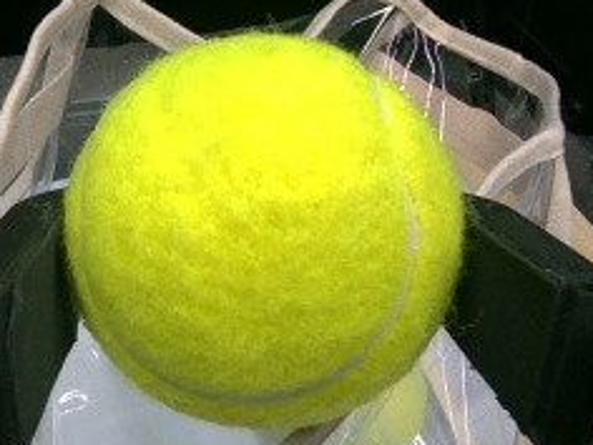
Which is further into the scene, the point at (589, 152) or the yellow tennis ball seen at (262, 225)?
the point at (589, 152)

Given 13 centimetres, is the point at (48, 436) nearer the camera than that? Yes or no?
no

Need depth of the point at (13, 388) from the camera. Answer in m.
0.063 metres

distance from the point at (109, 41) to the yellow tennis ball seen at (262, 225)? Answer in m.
1.353 metres

